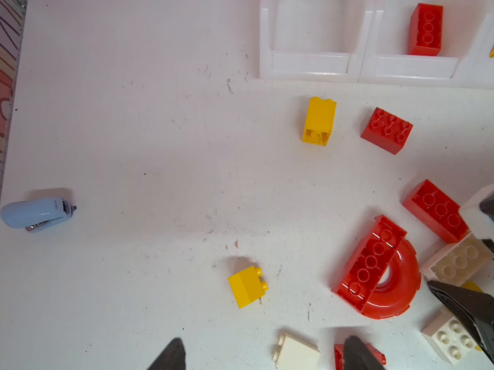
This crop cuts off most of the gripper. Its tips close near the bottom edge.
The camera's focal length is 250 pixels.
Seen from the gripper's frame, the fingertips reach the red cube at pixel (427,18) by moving 21.7 cm right, 15.3 cm up and 33.4 cm forward.
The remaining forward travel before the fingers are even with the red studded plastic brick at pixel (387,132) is 24.3 cm.
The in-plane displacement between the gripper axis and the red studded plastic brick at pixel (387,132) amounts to 15.0 cm right and 3.4 cm up.
